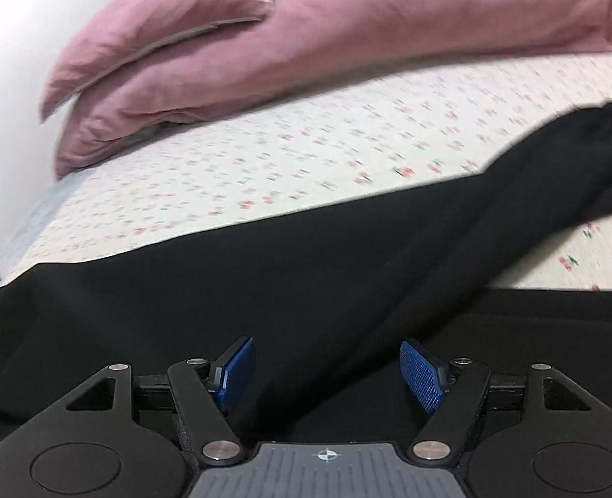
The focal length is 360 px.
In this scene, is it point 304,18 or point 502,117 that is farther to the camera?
point 304,18

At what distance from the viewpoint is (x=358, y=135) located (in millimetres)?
369

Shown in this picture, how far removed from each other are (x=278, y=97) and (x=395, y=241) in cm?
45.2

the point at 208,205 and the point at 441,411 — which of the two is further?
the point at 208,205

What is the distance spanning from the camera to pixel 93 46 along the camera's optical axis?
1.844 ft

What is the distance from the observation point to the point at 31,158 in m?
1.153

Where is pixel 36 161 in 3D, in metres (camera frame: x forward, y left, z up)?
(1.178, 1.154, 0.373)

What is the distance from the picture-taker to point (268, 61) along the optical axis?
1.643ft

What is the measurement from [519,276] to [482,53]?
18.54 inches

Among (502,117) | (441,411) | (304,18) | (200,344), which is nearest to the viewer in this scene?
(441,411)

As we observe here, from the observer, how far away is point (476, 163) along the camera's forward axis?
264 millimetres

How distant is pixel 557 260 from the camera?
154 millimetres

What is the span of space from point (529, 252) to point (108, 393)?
0.189 metres

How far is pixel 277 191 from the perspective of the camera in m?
0.338

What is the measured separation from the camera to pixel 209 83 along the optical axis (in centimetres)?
54.3

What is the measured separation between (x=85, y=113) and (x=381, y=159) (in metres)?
0.714

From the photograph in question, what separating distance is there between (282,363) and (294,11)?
0.538 metres

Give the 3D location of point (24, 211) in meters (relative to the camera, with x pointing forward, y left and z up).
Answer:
(1.137, 1.162, 0.159)

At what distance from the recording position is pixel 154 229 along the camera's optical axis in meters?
0.377

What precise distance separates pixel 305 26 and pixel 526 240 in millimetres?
474

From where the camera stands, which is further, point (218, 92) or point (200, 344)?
point (218, 92)

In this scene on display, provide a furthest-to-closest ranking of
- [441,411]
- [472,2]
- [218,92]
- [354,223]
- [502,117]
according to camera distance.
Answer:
1. [218,92]
2. [472,2]
3. [502,117]
4. [354,223]
5. [441,411]

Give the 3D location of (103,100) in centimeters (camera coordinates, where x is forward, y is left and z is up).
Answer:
(63.3, 43.8, 31.7)
